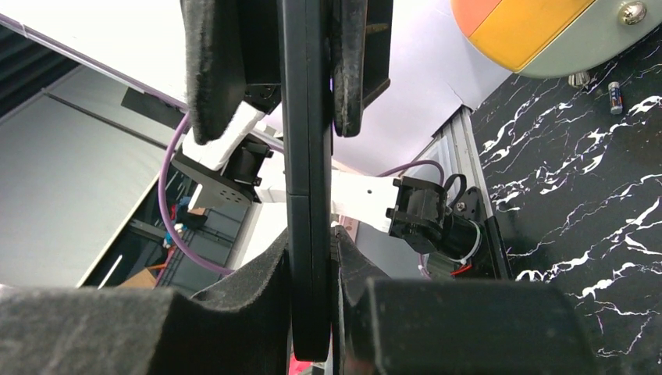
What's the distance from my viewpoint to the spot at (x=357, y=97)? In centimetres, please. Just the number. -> 8.3
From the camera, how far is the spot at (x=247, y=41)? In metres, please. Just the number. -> 0.096
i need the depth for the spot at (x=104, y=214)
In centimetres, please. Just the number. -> 262.1
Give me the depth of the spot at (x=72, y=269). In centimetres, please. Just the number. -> 235.3
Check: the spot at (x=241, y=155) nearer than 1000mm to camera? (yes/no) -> Yes.
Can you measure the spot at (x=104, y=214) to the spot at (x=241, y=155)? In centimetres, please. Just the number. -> 271.2
